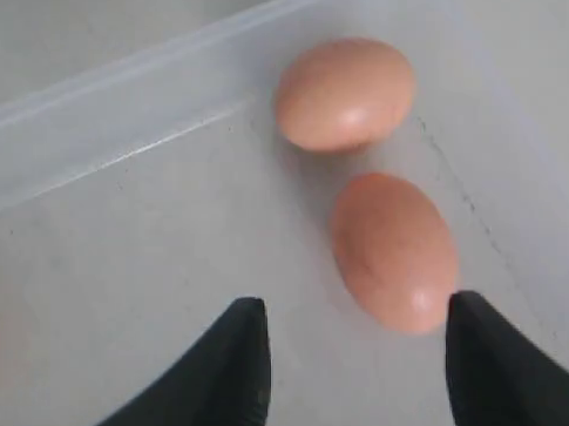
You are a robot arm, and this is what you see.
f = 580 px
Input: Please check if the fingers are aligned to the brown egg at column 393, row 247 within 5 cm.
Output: Yes
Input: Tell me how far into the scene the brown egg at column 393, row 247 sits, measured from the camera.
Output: 20.0 cm
